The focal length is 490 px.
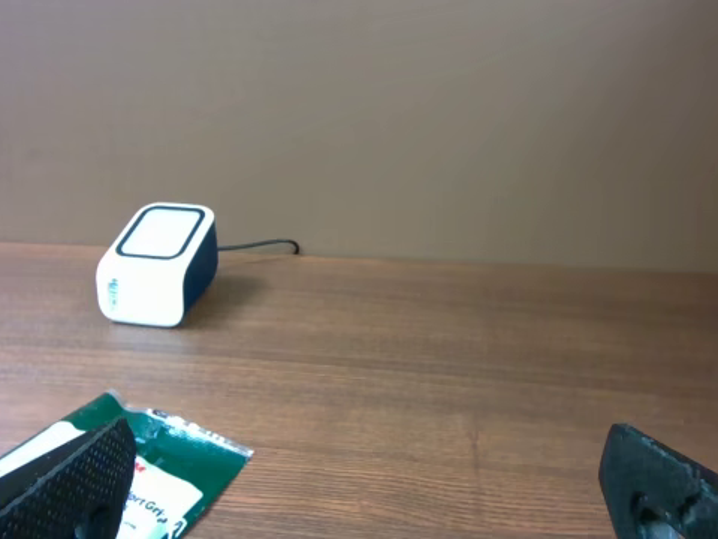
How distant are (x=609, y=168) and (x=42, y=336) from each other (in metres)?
0.64

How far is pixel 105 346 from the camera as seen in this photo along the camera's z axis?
44.7 centimetres

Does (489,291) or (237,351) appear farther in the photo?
(489,291)

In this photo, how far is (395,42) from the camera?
527mm

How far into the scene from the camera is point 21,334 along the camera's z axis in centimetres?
46.3

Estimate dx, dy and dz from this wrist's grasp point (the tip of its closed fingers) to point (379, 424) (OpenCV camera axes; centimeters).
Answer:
(1.4, 8.1, 26.6)

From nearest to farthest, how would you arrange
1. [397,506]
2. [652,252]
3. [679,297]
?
[397,506], [679,297], [652,252]

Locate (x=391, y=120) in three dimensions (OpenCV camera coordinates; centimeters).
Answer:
(3.8, -17.3, 56.3)

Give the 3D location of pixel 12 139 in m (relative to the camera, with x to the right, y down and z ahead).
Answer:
(-0.429, -0.160, 0.603)

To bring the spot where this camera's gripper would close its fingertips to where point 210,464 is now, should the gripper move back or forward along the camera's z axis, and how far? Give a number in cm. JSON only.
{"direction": "forward", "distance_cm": 22.5}

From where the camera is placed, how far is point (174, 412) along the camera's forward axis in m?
0.37

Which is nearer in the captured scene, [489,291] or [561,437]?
[561,437]

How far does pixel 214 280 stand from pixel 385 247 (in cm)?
21.7

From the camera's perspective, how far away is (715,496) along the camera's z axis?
64 mm

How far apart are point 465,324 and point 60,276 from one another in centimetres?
47.2

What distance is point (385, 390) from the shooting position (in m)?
0.40

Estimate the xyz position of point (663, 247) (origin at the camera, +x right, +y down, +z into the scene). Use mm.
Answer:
(389, -28, 609)

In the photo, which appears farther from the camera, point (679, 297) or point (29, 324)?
point (679, 297)

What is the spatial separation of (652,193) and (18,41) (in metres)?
0.76

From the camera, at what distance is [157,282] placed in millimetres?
459

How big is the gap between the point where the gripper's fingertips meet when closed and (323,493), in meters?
0.24

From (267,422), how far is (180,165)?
1.235ft

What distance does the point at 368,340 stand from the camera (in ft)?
1.52

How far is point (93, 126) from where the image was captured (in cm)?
59.0

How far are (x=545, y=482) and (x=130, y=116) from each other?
0.57m

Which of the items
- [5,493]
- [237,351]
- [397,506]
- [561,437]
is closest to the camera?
[5,493]

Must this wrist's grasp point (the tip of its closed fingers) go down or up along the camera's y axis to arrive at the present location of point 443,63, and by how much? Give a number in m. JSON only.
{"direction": "up", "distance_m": 0.262}
